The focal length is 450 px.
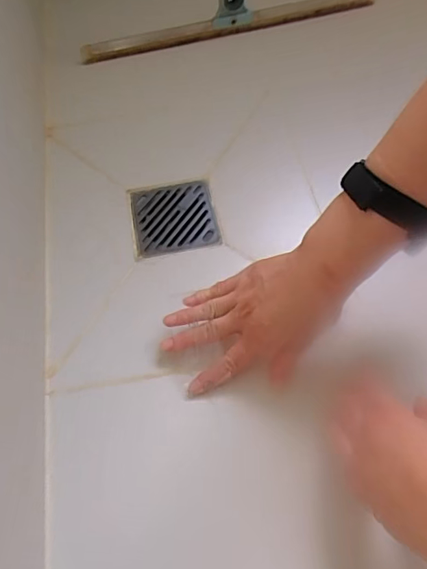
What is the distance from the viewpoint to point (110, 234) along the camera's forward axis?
21.20 inches

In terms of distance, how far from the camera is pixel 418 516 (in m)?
0.281

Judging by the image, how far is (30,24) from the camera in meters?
0.866

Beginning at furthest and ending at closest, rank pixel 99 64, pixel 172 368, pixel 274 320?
pixel 99 64
pixel 172 368
pixel 274 320

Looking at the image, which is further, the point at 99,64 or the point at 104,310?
the point at 99,64

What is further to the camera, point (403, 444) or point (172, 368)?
point (172, 368)

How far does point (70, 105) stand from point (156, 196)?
200 millimetres

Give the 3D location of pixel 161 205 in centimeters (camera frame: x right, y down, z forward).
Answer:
(-6.6, -9.9, 55.6)

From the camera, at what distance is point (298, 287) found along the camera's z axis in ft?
1.242

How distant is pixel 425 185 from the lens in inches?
12.51

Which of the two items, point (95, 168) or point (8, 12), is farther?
point (8, 12)

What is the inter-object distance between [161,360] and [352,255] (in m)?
0.211

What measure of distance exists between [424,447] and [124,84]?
584 millimetres

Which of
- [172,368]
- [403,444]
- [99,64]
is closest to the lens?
[403,444]

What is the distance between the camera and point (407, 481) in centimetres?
29.2

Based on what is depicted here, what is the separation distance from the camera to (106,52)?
655 millimetres

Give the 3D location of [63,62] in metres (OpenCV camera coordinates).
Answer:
(-0.236, -0.349, 0.658)

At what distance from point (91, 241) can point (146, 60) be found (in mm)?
334

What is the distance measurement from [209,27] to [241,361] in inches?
21.37

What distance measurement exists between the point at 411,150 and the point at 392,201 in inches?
1.43

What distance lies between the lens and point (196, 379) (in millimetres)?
444

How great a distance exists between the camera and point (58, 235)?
539 millimetres

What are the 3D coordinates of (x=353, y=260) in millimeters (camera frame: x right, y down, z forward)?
(103, -19, 347)
